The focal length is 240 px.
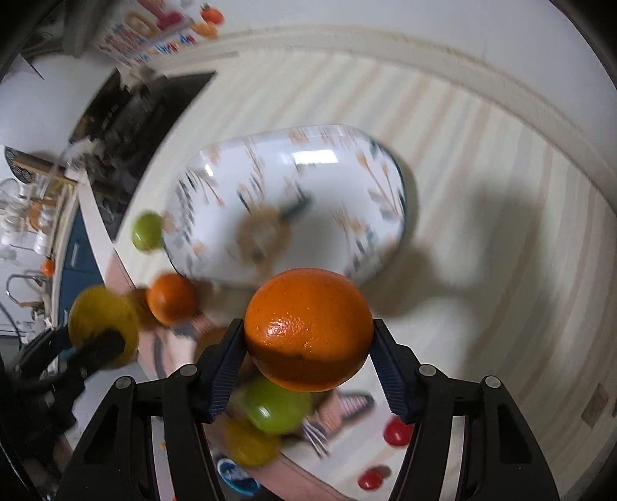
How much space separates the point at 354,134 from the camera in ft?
0.627

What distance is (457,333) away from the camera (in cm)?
16.7

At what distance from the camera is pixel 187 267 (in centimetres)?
24.3

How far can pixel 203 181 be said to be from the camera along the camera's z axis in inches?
10.60

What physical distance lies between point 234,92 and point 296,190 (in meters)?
0.240

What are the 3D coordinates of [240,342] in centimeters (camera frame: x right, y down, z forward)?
(-3.0, 3.6, 10.1)

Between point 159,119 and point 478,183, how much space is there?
0.561 meters

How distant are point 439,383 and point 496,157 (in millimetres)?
233

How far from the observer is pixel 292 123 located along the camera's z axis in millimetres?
248

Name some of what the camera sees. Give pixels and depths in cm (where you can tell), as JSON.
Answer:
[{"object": "yellow fruit", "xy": [251, 443], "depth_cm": 16.4}, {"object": "oval deer-pattern plate", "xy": [339, 174], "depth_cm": 21.1}, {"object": "small green fruit", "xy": [147, 231], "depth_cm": 25.7}, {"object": "yellow-green citrus fruit", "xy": [102, 324]}, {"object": "striped counter", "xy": [501, 231], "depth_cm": 16.1}, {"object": "woven mat", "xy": [347, 409], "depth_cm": 18.9}]

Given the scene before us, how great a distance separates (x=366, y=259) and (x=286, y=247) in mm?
76

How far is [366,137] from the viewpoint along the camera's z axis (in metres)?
0.185

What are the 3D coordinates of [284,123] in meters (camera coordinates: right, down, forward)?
(-0.027, -0.168, 0.253)

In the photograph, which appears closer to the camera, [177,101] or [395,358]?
[395,358]

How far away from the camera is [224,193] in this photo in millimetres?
257

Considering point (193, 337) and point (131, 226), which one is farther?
point (131, 226)

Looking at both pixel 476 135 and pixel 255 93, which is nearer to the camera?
pixel 476 135

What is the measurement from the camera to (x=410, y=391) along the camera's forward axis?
62 mm
